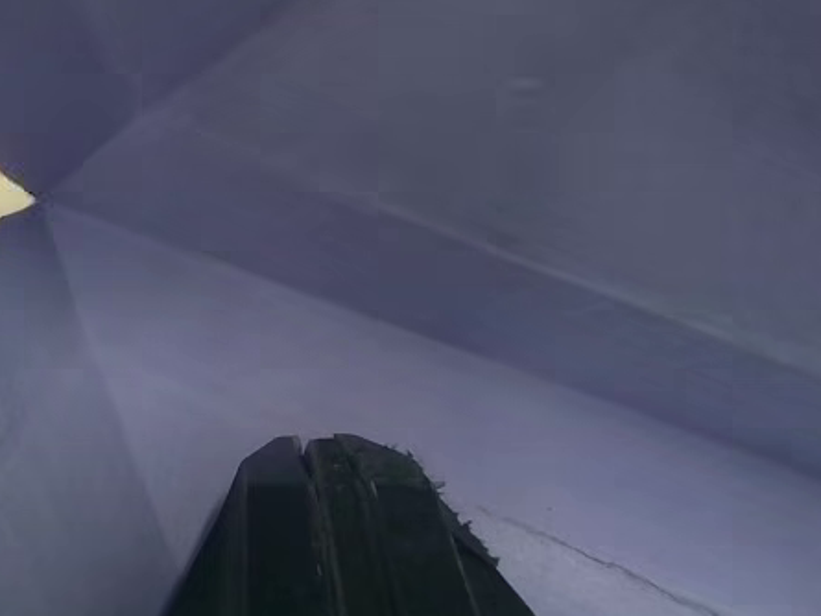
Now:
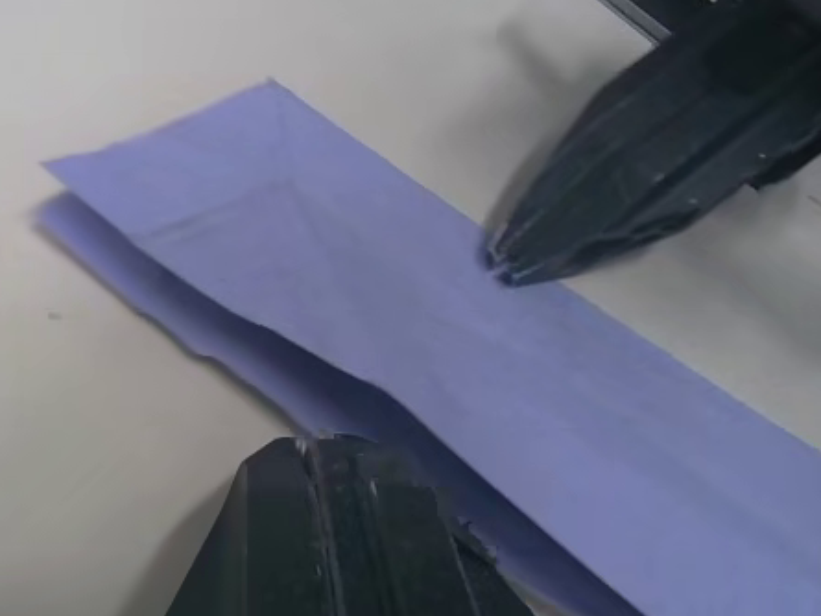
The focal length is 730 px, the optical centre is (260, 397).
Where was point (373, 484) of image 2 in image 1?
on the gripper
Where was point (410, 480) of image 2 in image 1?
on the gripper
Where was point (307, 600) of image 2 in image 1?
on the gripper
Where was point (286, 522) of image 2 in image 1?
on the gripper
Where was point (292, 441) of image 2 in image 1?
on the gripper
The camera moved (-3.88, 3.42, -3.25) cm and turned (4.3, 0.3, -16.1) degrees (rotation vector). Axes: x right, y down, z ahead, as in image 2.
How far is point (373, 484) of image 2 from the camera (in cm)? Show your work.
In image 1: it moves with the camera, so can't triangulate
Depth by eye ≈ 7.3 cm
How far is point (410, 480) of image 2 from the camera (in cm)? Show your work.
In image 1: it moves with the camera, so can't triangulate
Depth by eye ≈ 7.4 cm
